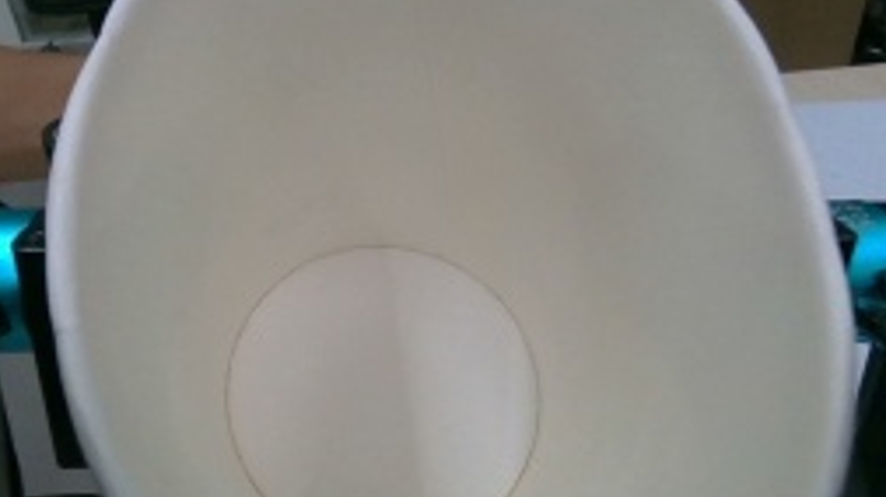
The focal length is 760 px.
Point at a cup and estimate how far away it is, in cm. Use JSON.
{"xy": [435, 271], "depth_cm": 14.5}
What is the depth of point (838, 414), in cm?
7.0
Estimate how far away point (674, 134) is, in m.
0.091
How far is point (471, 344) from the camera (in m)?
0.138
